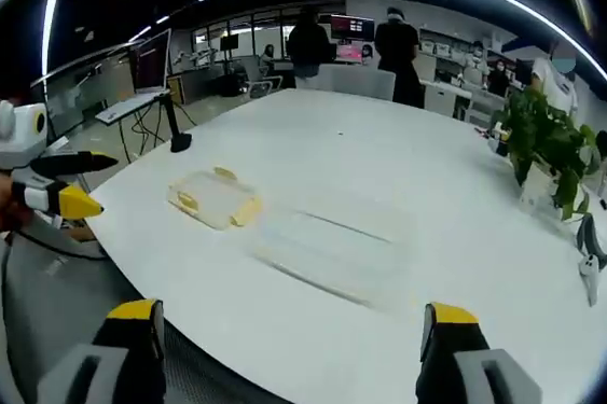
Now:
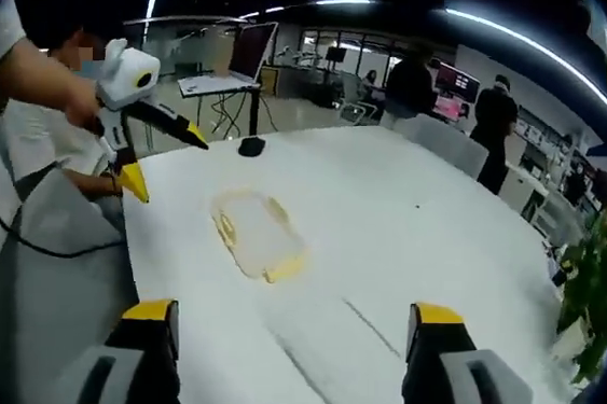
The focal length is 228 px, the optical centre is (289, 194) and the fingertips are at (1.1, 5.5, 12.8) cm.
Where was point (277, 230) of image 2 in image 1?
[229, 188]
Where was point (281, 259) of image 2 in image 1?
[241, 205]
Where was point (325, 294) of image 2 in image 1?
[288, 216]
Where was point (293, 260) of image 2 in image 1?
[251, 203]
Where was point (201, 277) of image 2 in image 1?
[175, 245]
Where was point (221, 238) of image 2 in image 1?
[184, 212]
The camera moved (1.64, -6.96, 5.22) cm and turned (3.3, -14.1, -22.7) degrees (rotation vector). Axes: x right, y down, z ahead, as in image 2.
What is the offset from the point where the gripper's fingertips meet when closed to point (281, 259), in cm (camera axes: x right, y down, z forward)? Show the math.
In image 1: (241, 205)
Lens distortion: small
With the camera's turn undone = (241, 205) rotated by (-3.3, 14.1, 22.7) degrees = (293, 209)
Parallax in y = 209 − 259 = -50 px
Pixels from centre = 209 − 194 = 15 px
Depth = (focal length × move down − pixels from centre × move ahead) ÷ parallax = (228 × (-6.96) − 15 × 5.22) ÷ (-50) = (-1586.88 − 78.3) ÷ (-50) = -1665.18 ÷ (-50) = 33.3 cm
Right of the camera ≈ -1.2 cm
Down from the camera ≈ 9.8 cm
From the fingertips = (right, down, depth) − fingertips = (-1.2, 9.8, 33.3) − (1.1, 5.5, 12.8) = (-2.3, 4.3, 20.5) cm
If I closed now, would that point be between the fingertips? no
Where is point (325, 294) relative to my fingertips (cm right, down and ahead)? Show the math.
In image 1: (288, 216)
Lens distortion: too large to triangulate
Depth by eye ≈ 28.7 cm
Right of the camera ≈ 4.8 cm
Down from the camera ≈ 13.7 cm
From the fingertips = (right, down, depth) − fingertips = (4.8, 13.7, 28.7) − (1.1, 5.5, 12.8) = (3.7, 8.2, 15.9) cm
If I closed now, would that point be between the fingertips? no
